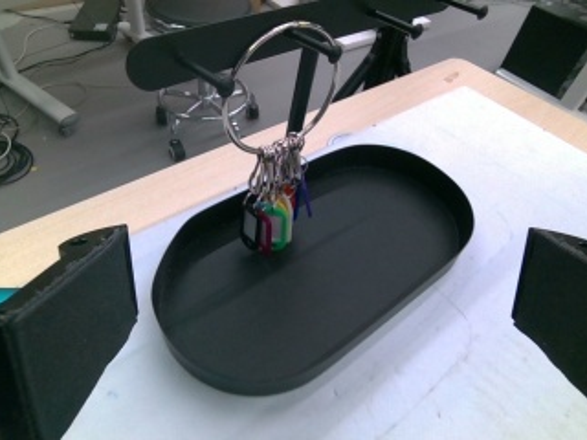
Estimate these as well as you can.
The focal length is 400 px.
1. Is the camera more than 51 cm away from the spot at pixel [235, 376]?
no
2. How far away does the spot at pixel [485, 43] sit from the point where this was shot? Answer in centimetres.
231 cm
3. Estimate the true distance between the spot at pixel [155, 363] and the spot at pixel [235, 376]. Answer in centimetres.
6 cm
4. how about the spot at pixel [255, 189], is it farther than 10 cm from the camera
yes
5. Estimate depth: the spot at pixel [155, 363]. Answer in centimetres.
27 cm
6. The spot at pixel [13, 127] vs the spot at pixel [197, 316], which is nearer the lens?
the spot at pixel [197, 316]
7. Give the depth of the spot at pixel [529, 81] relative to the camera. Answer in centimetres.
194 cm
